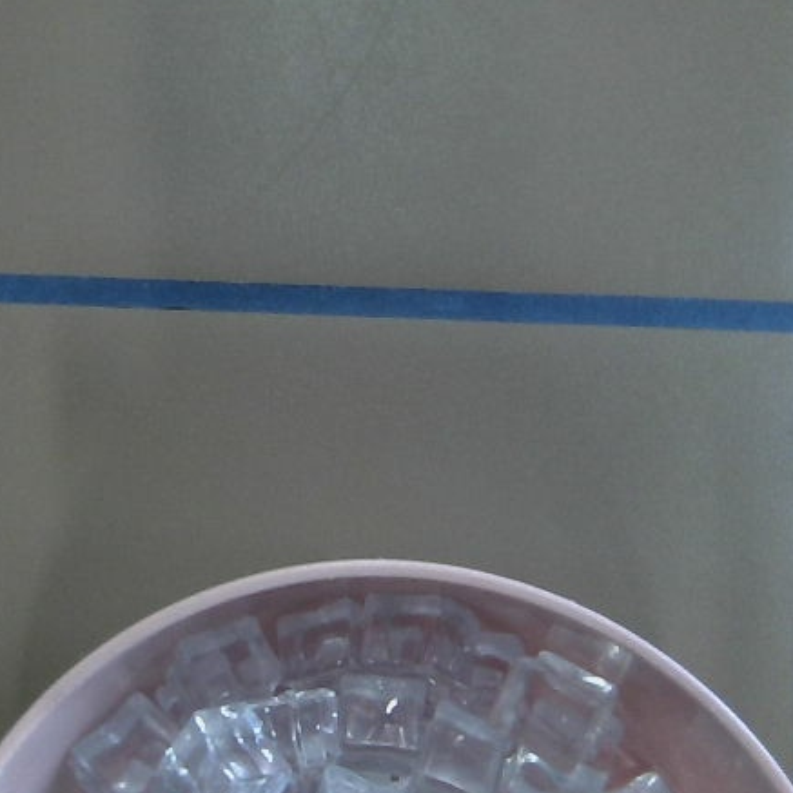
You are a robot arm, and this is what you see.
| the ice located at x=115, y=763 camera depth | 0.222 metres |
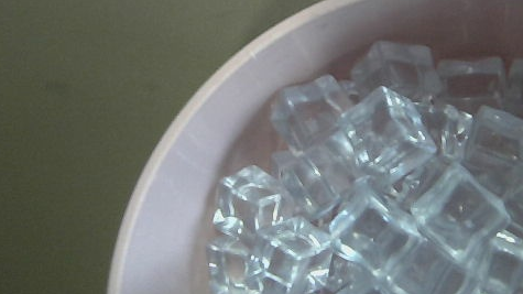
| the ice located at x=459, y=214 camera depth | 0.174 metres |
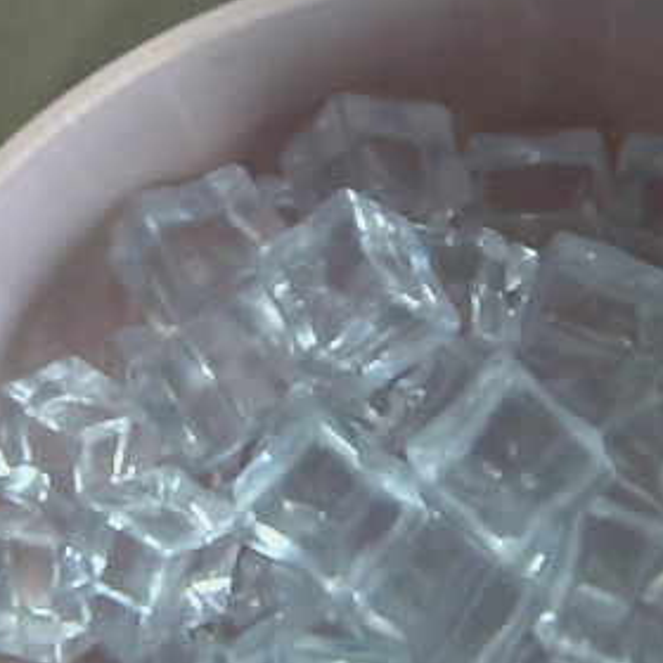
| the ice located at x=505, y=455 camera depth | 0.177 metres |
